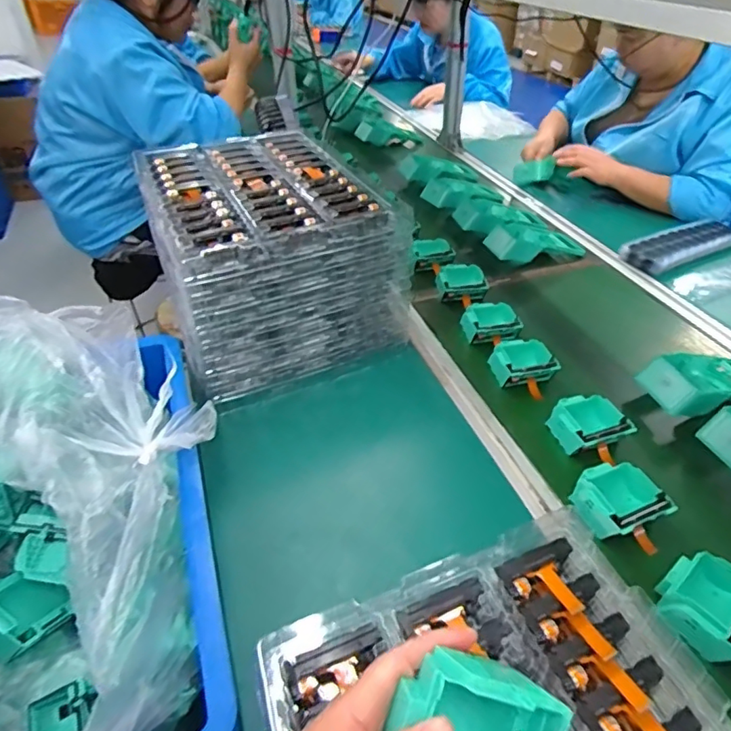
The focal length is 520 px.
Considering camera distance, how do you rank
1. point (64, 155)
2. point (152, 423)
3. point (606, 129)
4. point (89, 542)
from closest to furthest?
1. point (89, 542)
2. point (152, 423)
3. point (606, 129)
4. point (64, 155)

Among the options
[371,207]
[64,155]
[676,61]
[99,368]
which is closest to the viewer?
[99,368]

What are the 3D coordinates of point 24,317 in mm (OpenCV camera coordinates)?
(-357, -54, 606)

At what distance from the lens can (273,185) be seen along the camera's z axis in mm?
711

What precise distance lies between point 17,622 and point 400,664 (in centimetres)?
39.5

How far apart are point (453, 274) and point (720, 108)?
2.507ft

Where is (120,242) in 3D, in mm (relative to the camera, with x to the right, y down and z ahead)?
(-647, -336, 1488)

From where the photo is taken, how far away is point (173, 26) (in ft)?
4.590

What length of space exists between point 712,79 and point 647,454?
954 mm

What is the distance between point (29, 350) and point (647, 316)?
2.826ft

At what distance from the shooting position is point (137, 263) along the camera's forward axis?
1.566 meters

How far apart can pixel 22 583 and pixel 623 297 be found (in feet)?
2.924

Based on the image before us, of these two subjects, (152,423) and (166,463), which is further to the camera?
(166,463)

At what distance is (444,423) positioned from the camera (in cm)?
65.2

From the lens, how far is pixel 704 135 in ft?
3.458

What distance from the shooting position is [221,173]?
0.757 meters

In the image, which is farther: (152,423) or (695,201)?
(695,201)

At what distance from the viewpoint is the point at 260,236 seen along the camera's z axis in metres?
0.604

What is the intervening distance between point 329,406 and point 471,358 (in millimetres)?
214

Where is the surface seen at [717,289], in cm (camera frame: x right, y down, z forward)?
(65.0, -14.1, 88.7)

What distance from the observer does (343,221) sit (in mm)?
623

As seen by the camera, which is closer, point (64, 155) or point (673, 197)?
point (673, 197)

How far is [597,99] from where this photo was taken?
1275 millimetres
